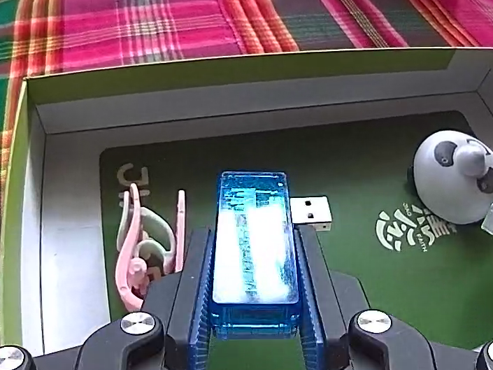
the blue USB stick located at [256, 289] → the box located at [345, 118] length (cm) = 12.6
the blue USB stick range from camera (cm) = 9.5
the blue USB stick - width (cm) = 2.0
